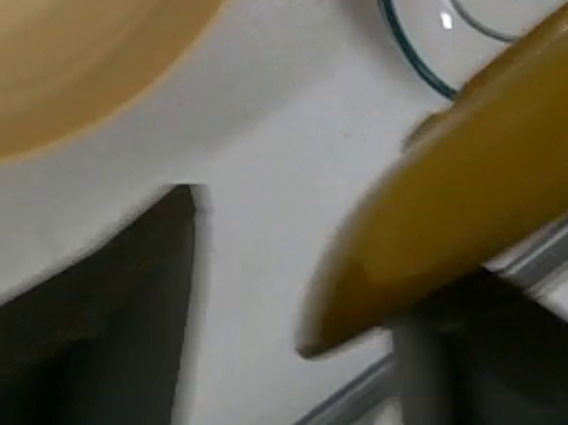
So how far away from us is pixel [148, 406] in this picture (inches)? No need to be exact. 4 inches
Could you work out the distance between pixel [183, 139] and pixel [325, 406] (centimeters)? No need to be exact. 17 centimeters
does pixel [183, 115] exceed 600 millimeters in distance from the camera No
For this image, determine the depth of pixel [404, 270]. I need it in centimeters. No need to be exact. 9 centimeters
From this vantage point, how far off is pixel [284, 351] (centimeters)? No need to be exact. 40 centimeters
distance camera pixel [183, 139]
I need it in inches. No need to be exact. 13 inches
